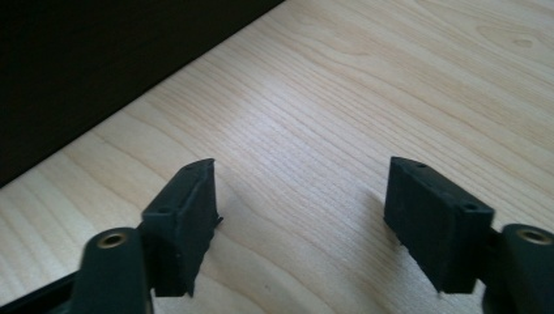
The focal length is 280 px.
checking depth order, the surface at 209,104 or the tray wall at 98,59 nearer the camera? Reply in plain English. In this photo, of the surface at 209,104 and the tray wall at 98,59, the one closer to the camera is the tray wall at 98,59.
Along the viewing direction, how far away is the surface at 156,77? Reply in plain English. The range from the camera to the surface at 156,77 is 13.3 cm.
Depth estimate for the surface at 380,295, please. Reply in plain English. The distance from the camera to the surface at 380,295 is 9.3 cm.
